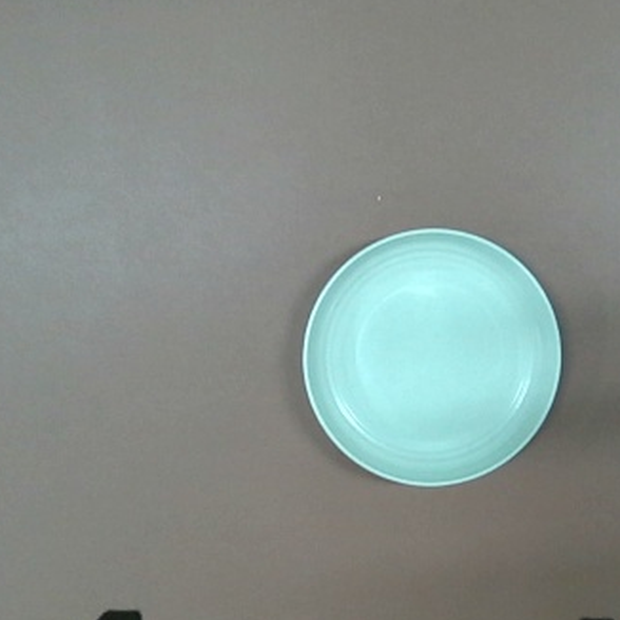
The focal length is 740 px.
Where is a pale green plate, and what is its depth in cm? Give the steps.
Location: (432, 348)
Edges: (340, 449), (523, 266)
Span in the image = sqrt((523 - 340)**2 + (449 - 266)**2) = 259 px
Physical span ~ 18.5 cm
Distance from the camera = focal length * physical span / span in the image = 740 * 18.5 / 259 = 52.9 cm
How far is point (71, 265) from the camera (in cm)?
52.7
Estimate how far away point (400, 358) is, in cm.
54.0
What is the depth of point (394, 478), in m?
0.54
